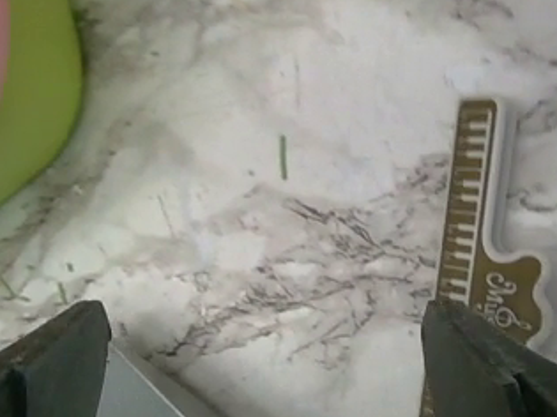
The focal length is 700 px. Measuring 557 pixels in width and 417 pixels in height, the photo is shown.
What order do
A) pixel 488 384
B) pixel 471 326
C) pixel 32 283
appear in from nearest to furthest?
pixel 488 384 < pixel 471 326 < pixel 32 283

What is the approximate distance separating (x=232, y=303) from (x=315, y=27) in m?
0.119

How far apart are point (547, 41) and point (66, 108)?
0.204 metres

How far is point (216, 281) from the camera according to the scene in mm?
298

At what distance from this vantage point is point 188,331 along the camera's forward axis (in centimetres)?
30.3

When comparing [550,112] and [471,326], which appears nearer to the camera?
[471,326]

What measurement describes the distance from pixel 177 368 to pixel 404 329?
0.341ft

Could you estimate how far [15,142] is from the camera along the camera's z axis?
294 mm

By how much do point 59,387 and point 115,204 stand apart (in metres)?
0.215

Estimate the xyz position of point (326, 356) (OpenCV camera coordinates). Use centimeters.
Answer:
(1.9, 5.8, 27.4)

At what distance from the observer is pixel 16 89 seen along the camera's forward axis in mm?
275

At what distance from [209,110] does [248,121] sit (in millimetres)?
20

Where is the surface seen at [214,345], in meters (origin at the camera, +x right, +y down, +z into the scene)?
(-0.027, 0.058, 0.296)

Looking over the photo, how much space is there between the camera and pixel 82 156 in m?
0.334

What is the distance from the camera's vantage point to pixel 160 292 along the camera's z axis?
310 mm

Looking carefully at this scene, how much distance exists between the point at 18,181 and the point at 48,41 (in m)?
0.070

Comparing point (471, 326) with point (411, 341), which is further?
point (411, 341)

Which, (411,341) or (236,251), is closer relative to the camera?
(411,341)

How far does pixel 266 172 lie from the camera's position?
0.953ft

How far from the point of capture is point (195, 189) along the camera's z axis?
30.5 cm

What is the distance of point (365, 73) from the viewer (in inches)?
10.78

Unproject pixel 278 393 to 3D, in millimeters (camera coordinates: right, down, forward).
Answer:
(0, 75, 282)

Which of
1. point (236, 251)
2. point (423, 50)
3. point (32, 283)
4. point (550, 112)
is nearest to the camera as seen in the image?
point (550, 112)
